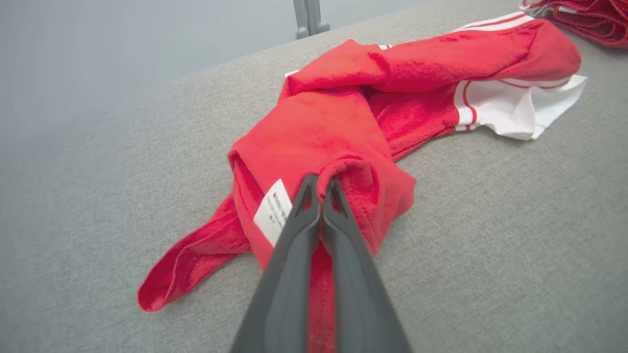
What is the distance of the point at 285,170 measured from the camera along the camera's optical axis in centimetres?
13.8

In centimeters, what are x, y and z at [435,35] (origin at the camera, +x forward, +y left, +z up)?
(32.4, -16.8, 18.6)

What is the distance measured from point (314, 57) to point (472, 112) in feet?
0.68

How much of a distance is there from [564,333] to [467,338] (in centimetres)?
6.5

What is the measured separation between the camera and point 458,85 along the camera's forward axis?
21.6 centimetres

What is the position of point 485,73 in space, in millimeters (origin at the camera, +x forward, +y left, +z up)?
(187, -138, 77)

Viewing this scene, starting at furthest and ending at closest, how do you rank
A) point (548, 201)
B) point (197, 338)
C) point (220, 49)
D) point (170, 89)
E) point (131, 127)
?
point (220, 49) > point (170, 89) > point (131, 127) > point (548, 201) > point (197, 338)

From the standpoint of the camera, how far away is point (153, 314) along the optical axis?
0.510 feet

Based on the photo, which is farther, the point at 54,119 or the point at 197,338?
the point at 54,119

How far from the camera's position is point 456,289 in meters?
0.15

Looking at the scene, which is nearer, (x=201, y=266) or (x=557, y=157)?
(x=201, y=266)

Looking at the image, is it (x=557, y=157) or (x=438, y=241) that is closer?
(x=438, y=241)

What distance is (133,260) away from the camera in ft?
0.58

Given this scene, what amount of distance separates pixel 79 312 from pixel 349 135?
8.96 inches

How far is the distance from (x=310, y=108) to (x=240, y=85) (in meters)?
0.16

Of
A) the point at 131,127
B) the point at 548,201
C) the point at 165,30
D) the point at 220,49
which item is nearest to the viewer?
the point at 548,201

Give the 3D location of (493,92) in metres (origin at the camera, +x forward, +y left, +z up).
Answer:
(0.215, -0.165, 0.070)

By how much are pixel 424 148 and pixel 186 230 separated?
207 mm

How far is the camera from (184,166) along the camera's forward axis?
22.5 cm

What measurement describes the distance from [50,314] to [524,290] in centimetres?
32.9

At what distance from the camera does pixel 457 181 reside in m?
0.19

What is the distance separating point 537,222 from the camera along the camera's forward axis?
167mm

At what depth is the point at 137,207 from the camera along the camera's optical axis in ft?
0.67
